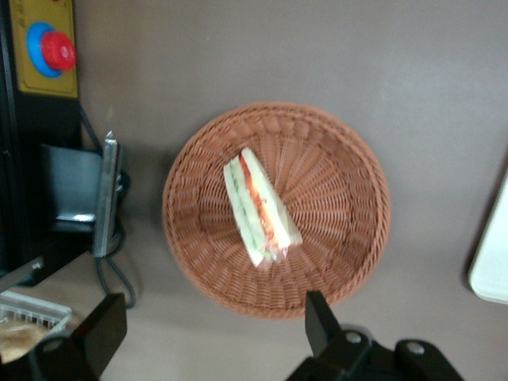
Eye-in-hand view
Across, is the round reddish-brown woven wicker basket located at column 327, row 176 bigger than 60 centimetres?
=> Nope.
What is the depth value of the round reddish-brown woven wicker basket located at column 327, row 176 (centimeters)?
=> 41.8
